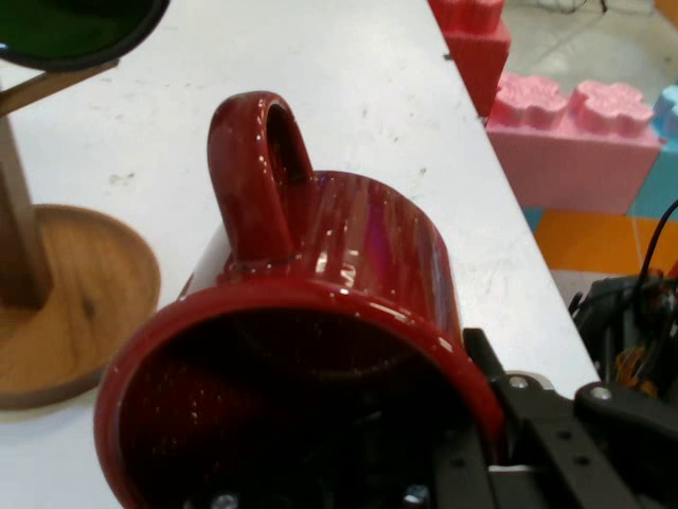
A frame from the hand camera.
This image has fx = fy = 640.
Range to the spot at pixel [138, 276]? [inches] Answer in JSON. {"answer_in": 15.7}
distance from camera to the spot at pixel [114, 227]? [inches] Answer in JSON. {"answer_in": 16.6}
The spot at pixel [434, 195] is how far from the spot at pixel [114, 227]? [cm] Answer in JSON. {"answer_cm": 24.0}
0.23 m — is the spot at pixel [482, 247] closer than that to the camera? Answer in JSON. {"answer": false}
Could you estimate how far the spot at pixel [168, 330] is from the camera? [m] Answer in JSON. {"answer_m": 0.120}
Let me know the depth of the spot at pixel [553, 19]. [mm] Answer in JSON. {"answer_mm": 2290}
